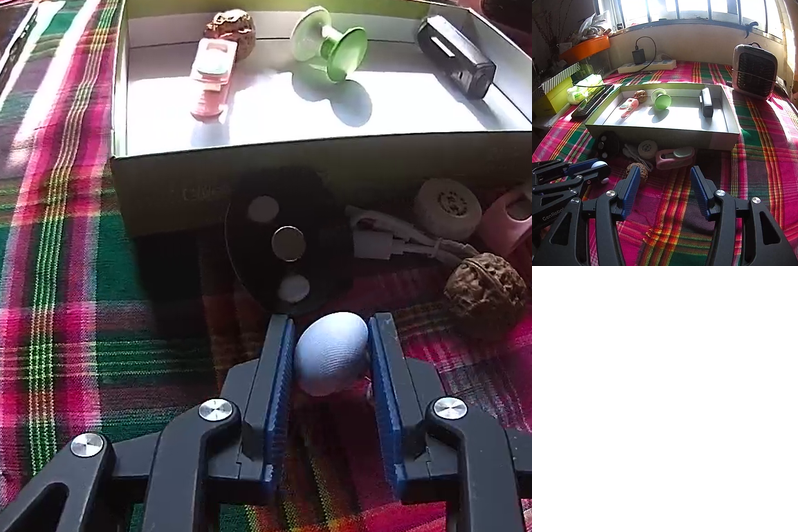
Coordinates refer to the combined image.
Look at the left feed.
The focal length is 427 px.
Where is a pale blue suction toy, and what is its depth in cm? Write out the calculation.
Pixel: (332, 353)
Edges: (330, 314), (332, 393)
Size in pixels = sqrt((332 - 330)^2 + (393 - 314)^2) = 79 px
Physical size: about 2.2 cm
Depth = focal length * physical size / size in pixels = 427 * 2.2 / 79 = 11.9 cm
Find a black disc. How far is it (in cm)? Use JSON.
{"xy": [286, 244], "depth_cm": 12.4}
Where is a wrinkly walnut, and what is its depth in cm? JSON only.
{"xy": [484, 287], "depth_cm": 13.6}
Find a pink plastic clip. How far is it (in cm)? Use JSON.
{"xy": [517, 209], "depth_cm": 17.1}
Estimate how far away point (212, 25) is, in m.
0.210
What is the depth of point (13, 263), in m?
0.124
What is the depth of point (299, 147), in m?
0.136
